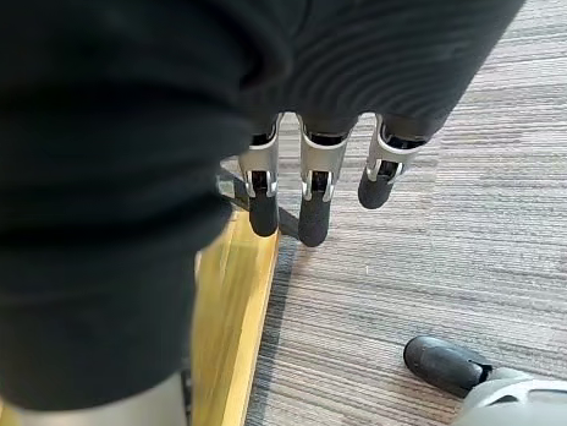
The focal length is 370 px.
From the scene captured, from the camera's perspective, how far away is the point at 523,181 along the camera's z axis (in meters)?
0.535

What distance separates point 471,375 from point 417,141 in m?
0.477

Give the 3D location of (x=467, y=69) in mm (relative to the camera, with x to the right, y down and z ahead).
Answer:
(32, -25, 67)

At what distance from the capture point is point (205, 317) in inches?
22.64

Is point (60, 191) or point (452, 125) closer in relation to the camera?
point (60, 191)

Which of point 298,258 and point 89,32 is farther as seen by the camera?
point 298,258

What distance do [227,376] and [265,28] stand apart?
57.9 centimetres

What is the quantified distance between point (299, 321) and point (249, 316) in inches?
4.19

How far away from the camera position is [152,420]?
0.190 ft

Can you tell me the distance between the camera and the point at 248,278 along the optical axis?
58.0 centimetres

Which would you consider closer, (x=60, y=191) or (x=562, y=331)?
(x=60, y=191)

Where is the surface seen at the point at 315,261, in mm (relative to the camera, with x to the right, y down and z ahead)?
(57, 86, 647)

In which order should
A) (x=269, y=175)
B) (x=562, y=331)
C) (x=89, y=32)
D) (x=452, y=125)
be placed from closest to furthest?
(x=89, y=32) → (x=269, y=175) → (x=562, y=331) → (x=452, y=125)

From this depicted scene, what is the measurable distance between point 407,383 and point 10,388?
57.4 centimetres

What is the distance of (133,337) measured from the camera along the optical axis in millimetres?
54

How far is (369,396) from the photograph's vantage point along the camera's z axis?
547 millimetres

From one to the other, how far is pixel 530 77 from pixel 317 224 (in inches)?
22.75

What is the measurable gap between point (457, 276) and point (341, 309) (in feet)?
0.610

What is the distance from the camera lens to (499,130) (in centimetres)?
56.8

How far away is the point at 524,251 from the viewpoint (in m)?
0.509

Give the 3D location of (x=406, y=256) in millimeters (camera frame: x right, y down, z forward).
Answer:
(194, 69, 580)

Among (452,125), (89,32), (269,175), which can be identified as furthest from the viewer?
(452,125)

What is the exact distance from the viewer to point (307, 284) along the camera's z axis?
0.644 meters
